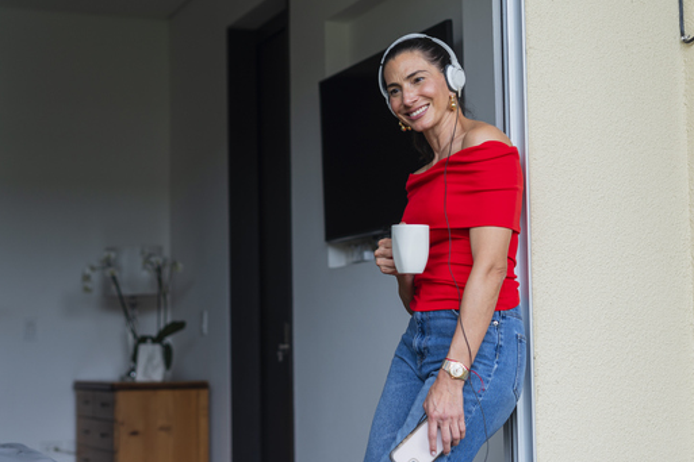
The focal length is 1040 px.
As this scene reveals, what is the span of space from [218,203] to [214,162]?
0.24 meters

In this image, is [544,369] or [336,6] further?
[336,6]

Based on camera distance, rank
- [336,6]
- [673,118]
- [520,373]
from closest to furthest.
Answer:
[520,373], [673,118], [336,6]

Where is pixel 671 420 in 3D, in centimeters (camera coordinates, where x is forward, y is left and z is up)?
(241, -75, -44)

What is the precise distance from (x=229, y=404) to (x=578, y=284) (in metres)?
3.10

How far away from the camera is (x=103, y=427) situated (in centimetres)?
535

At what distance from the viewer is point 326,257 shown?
4.30m

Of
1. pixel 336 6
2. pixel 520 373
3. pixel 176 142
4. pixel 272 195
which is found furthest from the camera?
pixel 176 142

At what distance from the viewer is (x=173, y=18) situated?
20.6ft

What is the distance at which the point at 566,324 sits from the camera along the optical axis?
2283 millimetres

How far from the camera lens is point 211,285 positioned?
546 cm

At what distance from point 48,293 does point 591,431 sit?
4.29 m

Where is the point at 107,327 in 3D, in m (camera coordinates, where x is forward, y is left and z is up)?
(6.05, 1.39, -0.56)

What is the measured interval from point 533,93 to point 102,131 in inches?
170

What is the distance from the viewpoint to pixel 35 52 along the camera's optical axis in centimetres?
609

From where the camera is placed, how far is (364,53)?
424 centimetres

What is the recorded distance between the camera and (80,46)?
20.3 ft

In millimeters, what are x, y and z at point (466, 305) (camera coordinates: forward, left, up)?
(1967, -225, -142)

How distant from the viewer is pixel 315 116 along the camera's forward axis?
4410mm

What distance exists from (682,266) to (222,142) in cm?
335

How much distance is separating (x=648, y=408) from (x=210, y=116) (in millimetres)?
3689

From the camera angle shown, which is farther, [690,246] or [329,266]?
[329,266]
